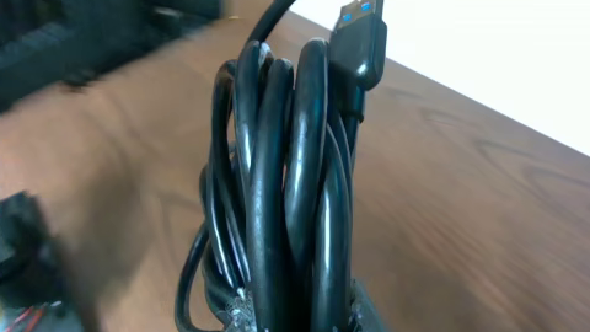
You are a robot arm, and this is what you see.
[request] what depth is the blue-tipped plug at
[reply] about 114 mm
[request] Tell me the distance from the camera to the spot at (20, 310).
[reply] about 448 mm
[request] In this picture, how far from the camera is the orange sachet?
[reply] The camera can't see the orange sachet from here.
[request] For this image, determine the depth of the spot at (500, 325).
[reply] about 443 mm
